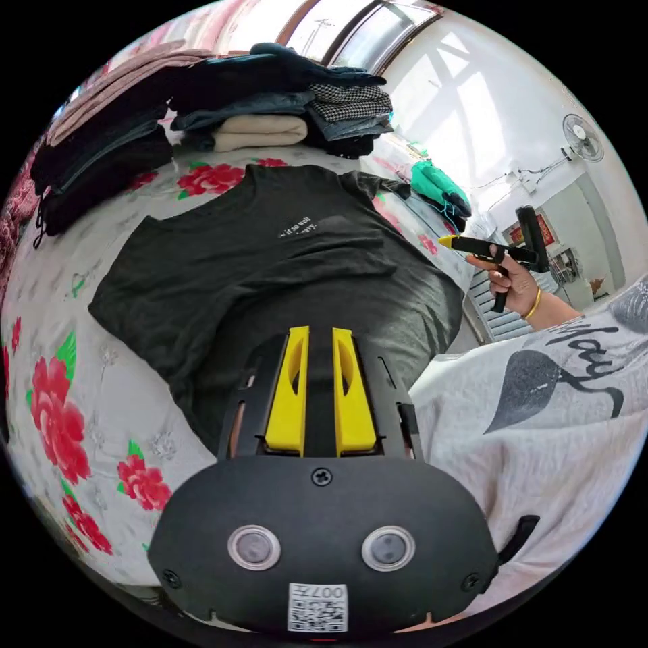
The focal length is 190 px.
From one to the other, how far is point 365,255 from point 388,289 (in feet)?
0.258

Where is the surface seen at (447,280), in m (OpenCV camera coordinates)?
(0.329, -0.132, 0.445)

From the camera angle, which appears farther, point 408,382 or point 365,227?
point 365,227

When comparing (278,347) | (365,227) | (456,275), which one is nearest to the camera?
(278,347)

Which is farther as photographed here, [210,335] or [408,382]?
[408,382]

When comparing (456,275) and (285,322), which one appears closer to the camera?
(285,322)

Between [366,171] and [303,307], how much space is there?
654 millimetres

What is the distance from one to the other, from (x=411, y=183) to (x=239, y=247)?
81.2 centimetres

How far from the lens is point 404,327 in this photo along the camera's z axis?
1.088ft

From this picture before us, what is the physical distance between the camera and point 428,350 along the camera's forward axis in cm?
34.0

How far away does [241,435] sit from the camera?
6.0 cm

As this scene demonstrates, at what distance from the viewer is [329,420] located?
9.09 inches

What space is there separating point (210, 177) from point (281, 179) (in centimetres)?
16.4

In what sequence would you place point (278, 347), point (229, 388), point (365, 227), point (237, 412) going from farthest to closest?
point (365, 227), point (229, 388), point (278, 347), point (237, 412)

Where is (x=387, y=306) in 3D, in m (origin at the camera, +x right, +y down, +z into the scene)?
(0.111, -0.042, 0.333)

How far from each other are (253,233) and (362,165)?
61.9cm

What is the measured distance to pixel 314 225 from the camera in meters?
0.335

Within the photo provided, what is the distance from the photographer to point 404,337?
1.055 feet

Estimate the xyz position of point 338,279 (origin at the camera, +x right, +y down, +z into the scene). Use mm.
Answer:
(21, -84, 312)

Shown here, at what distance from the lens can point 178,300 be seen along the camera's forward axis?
0.205 meters

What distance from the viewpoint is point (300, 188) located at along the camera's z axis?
14.21 inches

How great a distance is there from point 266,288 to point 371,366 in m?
0.211

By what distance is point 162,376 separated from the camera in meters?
0.175
